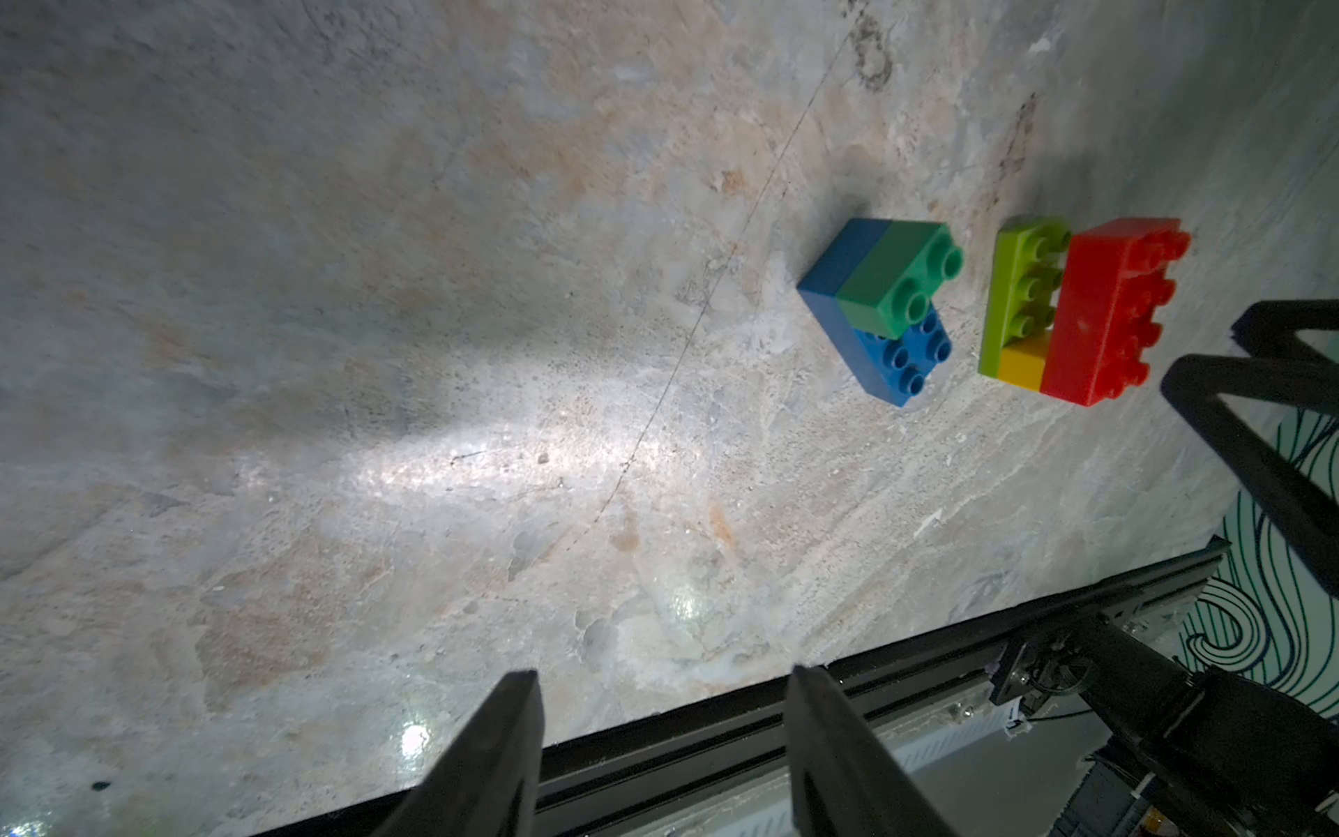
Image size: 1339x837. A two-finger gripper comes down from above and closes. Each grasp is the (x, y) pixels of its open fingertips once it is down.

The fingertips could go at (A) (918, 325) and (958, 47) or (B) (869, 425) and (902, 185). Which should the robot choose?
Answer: B

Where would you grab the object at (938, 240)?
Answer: [[801, 368], [943, 223]]

